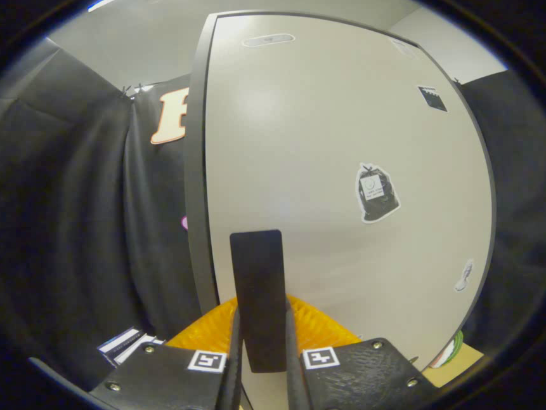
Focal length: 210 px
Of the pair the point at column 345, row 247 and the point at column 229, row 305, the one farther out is the point at column 345, row 247.
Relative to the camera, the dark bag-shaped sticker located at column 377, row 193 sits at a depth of 163 millimetres.
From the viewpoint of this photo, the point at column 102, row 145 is 538 millimetres away.
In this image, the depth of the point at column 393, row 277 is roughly 162 millimetres.
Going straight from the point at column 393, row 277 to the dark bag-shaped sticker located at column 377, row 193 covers 93 millimetres.
